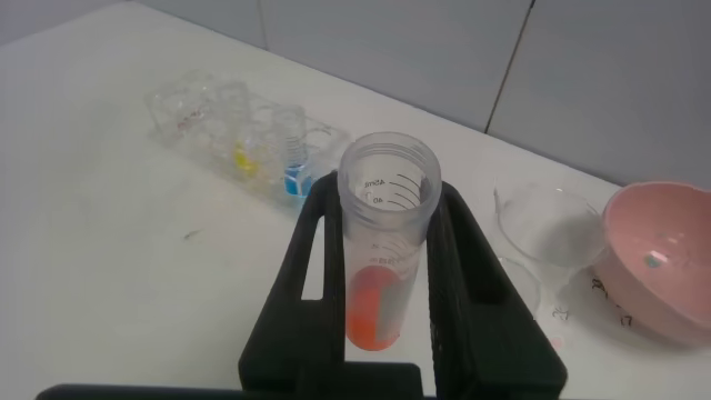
How far does the camera sit from the container near (551, 227)? Measure in cm. Round it. Answer in a sentence.
=> The distance between the camera and the container near (551, 227) comes out to 39 centimeters.
Based on this photo, what's the distance between the red tube near (382, 261) and the container near (551, 227)? Measure in cm. Round it. Answer in a sentence.
=> The container near (551, 227) lies at a distance from the red tube near (382, 261) of about 35 centimeters.
Can you tell me whether the point at (23, 93) or the red tube near (382, 261) is closer to the camera? Answer in a sentence.
=> Weighing the point at (23, 93) against the red tube near (382, 261) for camera distance, the nearer is the red tube near (382, 261).
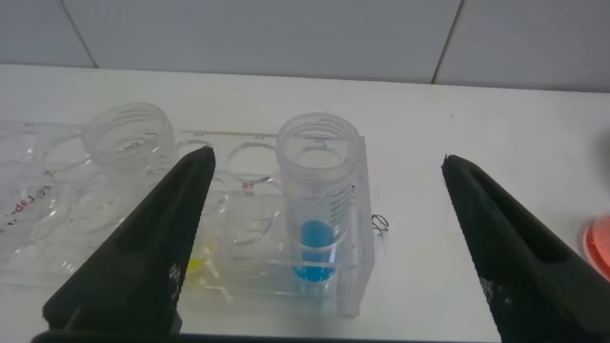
How far does the camera sit from the point at (522, 15)? Measure in cm. Round it. Answer in a sentence.
=> The distance between the camera and the point at (522, 15) comes out to 29 centimeters.
Based on this photo, what's the distance between the point at (360, 214) and the point at (113, 327)? Measure in cm. Round it. Answer in a sentence.
=> The point at (113, 327) lies at a distance from the point at (360, 214) of about 19 centimeters.
Can you tell me whether the point at (451, 61) or the point at (586, 292) is closer to the camera? Answer in a sentence.
=> Weighing the point at (451, 61) against the point at (586, 292) for camera distance, the nearer is the point at (586, 292).
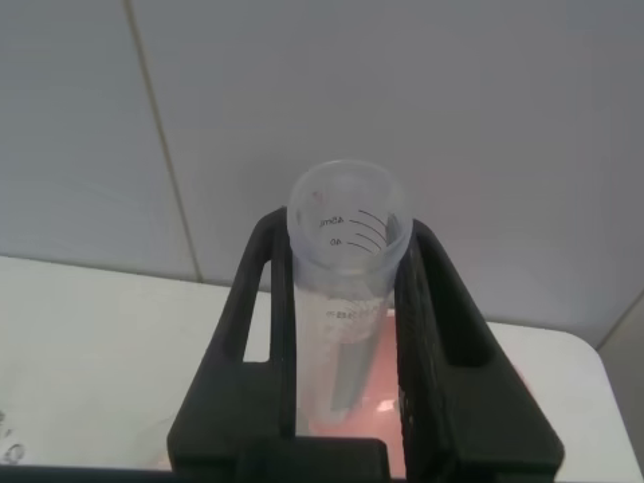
How far does the camera sit from the point at (242, 212)? Measure in cm. Round it. Answer in a sentence.
=> The distance between the camera and the point at (242, 212) comes out to 38 centimeters.
Based on this photo, what's the distance between the point at (242, 212) and the point at (144, 213)? Measure in cm. Round it. Answer in a sentence.
=> The point at (144, 213) lies at a distance from the point at (242, 212) of about 10 centimeters.
Can you tell me whether the point at (144, 213) or the point at (184, 83) is closer to the camera? Answer in a sentence.
=> Weighing the point at (144, 213) against the point at (184, 83) for camera distance, the nearer is the point at (184, 83).
